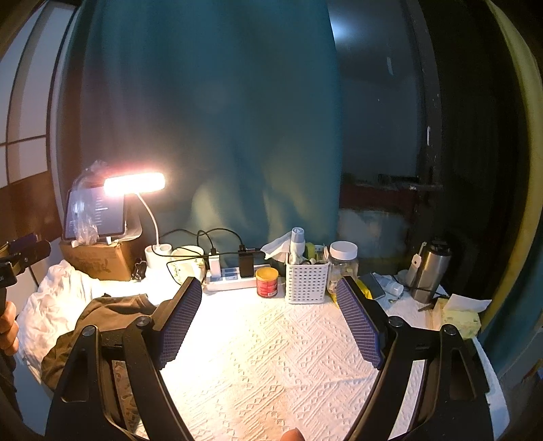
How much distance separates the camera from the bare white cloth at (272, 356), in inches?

13.9 in

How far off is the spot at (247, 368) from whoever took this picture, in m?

0.328 m

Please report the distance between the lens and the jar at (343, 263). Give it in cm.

44.2 cm

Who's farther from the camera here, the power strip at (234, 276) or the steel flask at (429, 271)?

the power strip

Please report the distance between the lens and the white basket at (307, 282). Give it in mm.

465 mm

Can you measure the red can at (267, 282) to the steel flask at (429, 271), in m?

0.413 m

